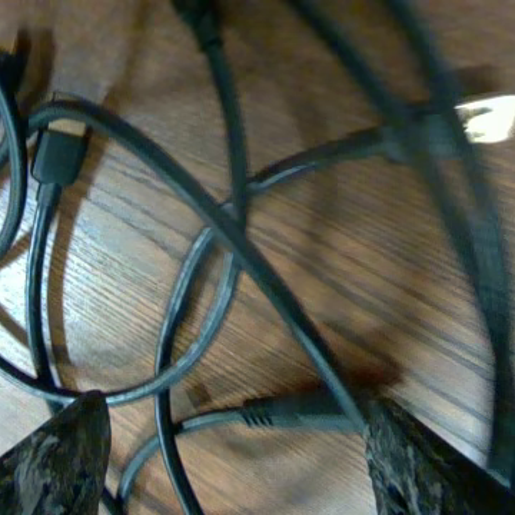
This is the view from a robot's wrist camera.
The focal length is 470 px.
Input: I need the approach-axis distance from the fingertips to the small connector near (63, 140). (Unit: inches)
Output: 3.6
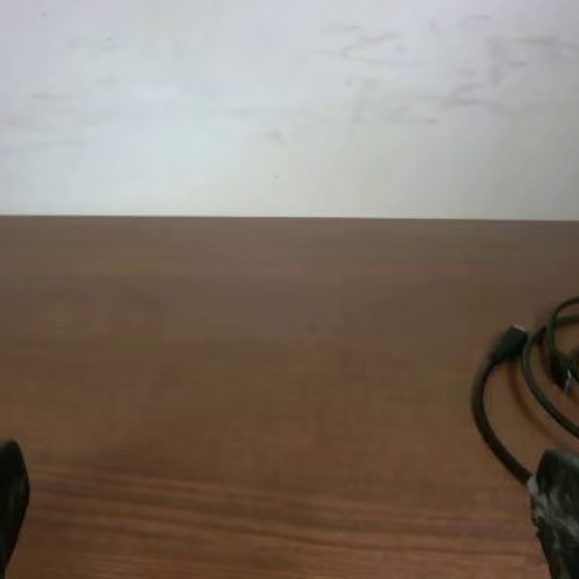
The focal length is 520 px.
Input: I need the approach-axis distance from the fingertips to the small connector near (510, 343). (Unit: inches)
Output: 10.6
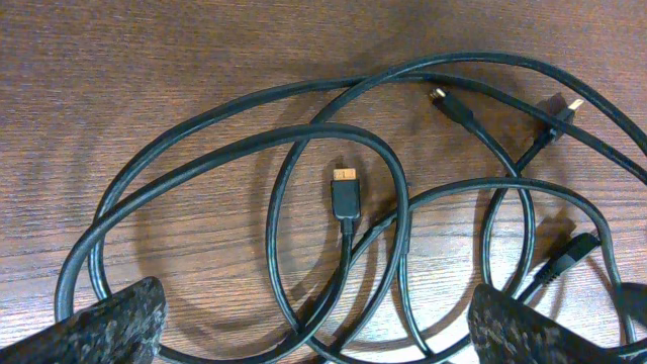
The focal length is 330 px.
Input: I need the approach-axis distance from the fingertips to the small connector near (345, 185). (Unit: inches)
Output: 3.4
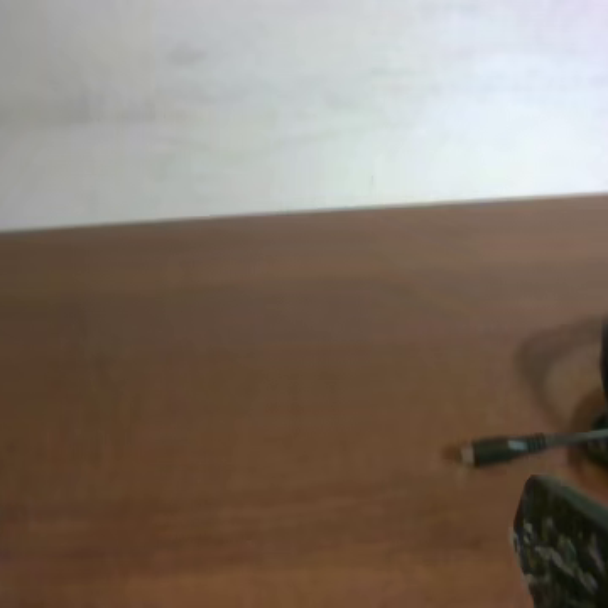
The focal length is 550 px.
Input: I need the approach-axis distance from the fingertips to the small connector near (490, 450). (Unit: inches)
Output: 6.6
